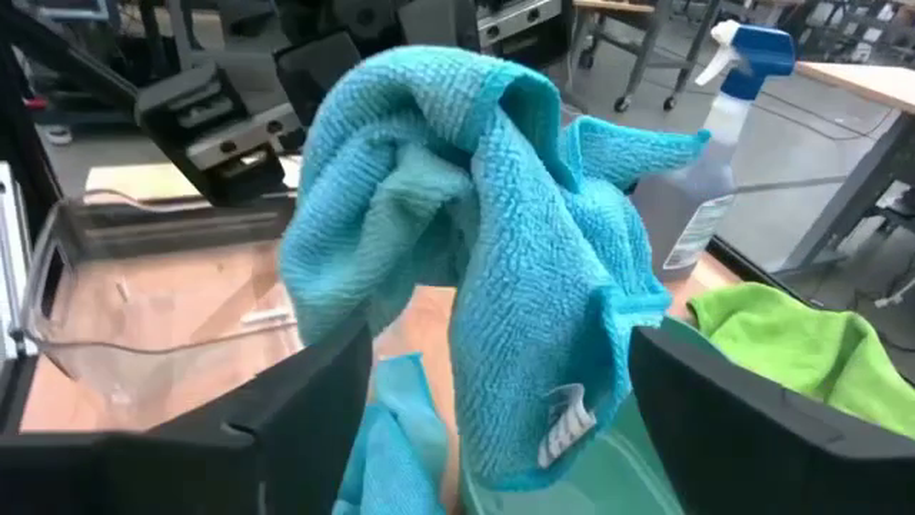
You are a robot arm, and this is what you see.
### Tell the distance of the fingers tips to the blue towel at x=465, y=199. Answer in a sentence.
The distance separating the blue towel at x=465, y=199 from the fingertips is 34 millimetres.

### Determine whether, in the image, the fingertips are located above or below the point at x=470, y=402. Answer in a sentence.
The fingertips appear above the point at x=470, y=402 in the image.

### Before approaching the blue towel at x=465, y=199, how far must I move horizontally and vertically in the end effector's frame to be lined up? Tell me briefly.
It's 9 millimetres left and 31 millimetres up.

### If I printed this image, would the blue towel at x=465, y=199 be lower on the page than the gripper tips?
No.

